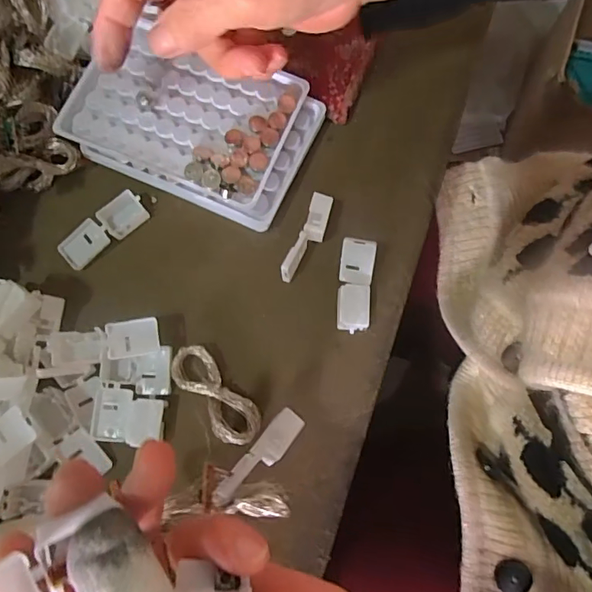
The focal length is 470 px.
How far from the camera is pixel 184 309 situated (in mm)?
278

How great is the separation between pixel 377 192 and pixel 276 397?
0.143 meters

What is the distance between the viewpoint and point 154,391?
0.261 metres

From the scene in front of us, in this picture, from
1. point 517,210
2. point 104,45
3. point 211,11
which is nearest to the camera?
point 211,11

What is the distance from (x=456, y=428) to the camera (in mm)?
297

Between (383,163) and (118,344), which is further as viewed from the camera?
(383,163)

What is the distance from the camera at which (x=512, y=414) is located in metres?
0.289

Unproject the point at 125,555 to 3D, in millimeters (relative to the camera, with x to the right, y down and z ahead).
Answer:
(-49, 74, 134)

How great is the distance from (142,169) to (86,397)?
5.40 inches

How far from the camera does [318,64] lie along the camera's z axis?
312 mm

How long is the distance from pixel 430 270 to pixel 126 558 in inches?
11.19

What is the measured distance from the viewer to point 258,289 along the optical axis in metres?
0.281

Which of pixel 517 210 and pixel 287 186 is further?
pixel 517 210

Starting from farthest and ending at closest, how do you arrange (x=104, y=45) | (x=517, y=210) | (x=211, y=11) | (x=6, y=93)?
(x=517, y=210) > (x=6, y=93) > (x=104, y=45) > (x=211, y=11)

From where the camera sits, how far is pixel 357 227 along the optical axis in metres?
0.296

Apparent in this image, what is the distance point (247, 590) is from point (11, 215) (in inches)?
10.00

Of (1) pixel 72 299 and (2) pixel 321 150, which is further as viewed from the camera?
(2) pixel 321 150

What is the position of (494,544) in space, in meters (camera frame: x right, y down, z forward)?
(0.117, 0.146, 0.277)

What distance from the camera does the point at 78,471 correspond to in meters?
0.151

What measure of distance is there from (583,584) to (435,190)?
245mm

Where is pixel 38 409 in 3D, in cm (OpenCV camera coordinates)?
(-13.9, 6.1, 25.4)

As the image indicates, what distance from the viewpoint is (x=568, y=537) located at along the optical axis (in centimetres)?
26.6

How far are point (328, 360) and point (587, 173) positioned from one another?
24.5cm
